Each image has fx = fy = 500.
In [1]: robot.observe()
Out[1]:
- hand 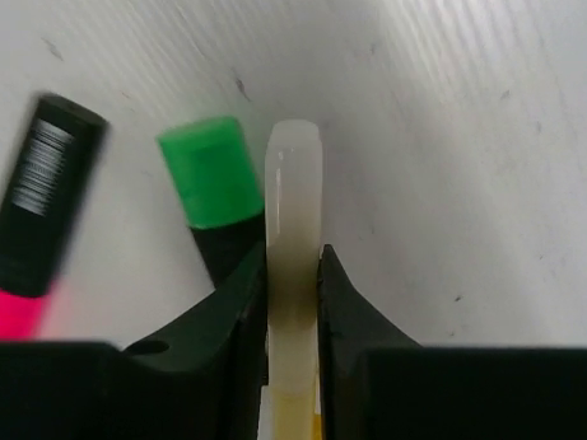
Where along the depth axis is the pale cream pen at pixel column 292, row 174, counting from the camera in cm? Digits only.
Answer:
12
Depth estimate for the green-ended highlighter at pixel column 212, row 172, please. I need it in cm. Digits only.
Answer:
16
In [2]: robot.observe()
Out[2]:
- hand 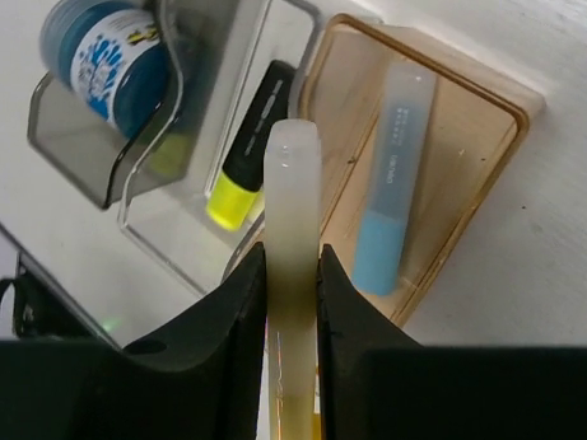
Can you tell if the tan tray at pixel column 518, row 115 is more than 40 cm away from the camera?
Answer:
Nope.
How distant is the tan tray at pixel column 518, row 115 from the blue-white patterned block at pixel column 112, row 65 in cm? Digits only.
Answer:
19
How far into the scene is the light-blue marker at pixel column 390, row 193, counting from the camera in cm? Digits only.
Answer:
24
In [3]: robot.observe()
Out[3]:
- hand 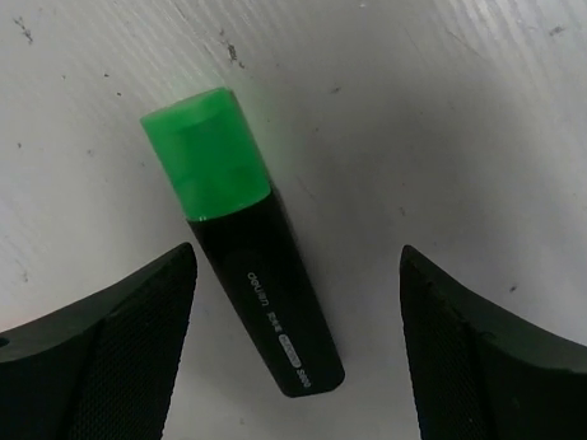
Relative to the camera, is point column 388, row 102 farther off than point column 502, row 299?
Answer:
Nope.
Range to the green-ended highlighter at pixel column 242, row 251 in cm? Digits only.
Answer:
15
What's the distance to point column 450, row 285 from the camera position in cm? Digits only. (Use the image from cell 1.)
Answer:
18
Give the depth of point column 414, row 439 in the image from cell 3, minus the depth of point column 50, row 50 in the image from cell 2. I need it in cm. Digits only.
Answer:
-9
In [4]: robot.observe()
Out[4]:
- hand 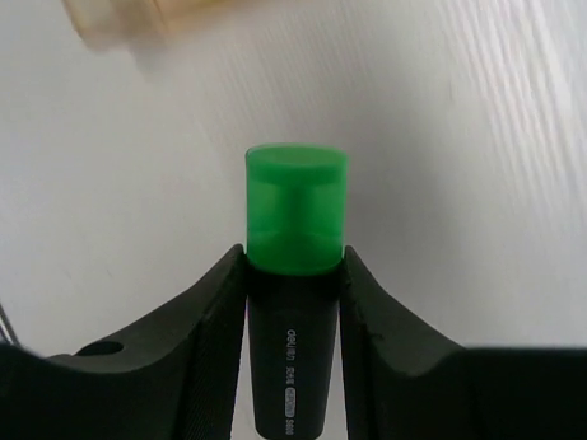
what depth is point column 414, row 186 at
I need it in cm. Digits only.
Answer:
26
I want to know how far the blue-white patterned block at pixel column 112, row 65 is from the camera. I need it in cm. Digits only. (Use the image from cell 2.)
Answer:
25
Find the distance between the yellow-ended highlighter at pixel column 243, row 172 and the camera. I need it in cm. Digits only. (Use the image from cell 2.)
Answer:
29
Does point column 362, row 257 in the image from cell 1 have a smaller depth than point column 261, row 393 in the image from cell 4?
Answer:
Nope.
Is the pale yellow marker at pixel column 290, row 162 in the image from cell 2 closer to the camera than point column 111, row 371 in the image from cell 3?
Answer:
Nope.
